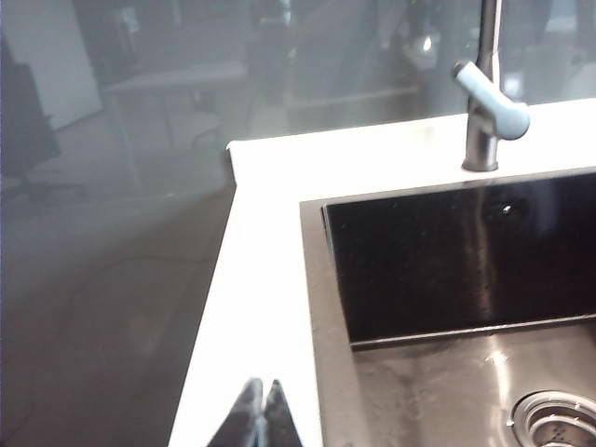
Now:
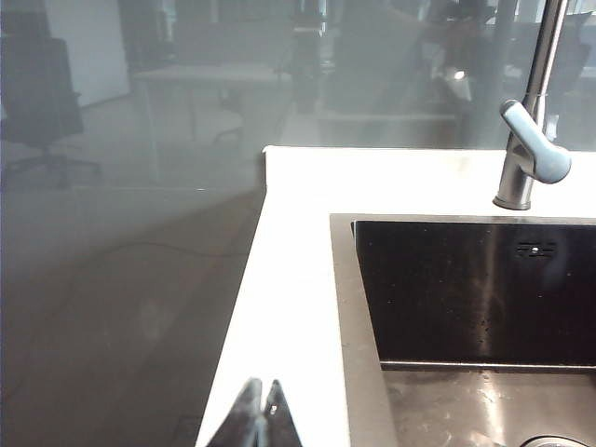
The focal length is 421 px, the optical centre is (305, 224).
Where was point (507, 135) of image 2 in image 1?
[466, 98]
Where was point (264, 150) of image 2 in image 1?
[228, 146]
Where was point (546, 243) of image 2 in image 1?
[516, 201]
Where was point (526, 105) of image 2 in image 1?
[480, 65]
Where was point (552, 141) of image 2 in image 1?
[513, 97]
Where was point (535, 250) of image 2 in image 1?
[507, 209]
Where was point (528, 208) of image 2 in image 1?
[496, 168]
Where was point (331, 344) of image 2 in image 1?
[302, 330]
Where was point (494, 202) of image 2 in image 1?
[462, 167]
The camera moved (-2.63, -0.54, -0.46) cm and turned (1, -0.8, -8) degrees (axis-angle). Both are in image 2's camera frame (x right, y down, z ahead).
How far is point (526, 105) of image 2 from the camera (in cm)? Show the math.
In image 1: (480, 65)
Lens distortion: small
Without the rotation = (480, 65) rotated by (-1, 0.8, 8) degrees = (506, 99)
Shift in x = 506 − 526 = -20 px
Pixels from centre = 506 − 305 = 201 px
Depth = (focal length × move right − pixels from centre × move ahead) ÷ shift = (421 × (-2.63) − 201 × (-0.46)) ÷ (-20) = (-1107.23 − (-92.46)) ÷ (-20) = -1014.77 ÷ (-20) = 50.7 cm
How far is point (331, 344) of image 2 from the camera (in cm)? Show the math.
In image 1: (302, 330)
Lens distortion: small
Without the rotation = (302, 330) rotated by (-1, 0.8, 8) degrees = (293, 337)
Shift in x = 293 − 331 = -38 px
Pixels from centre = 293 − 305 = -12 px
Depth = (focal length × move right − pixels from centre × move ahead) ÷ shift = (421 × (-2.63) − (-12) × (-0.46)) ÷ (-38) = (-1107.23 − 5.52) ÷ (-38) = -1112.75 ÷ (-38) = 29.3 cm
